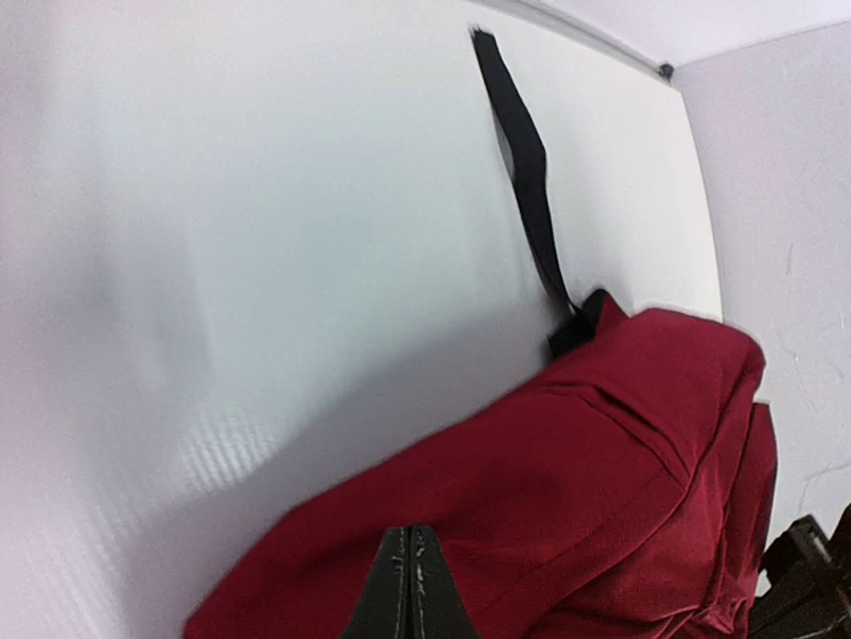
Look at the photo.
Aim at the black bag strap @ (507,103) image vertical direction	Up.
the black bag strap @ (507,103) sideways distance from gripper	Right by 0.06 m.
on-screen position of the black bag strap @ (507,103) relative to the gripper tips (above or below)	Above.
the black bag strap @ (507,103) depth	0.27 m.
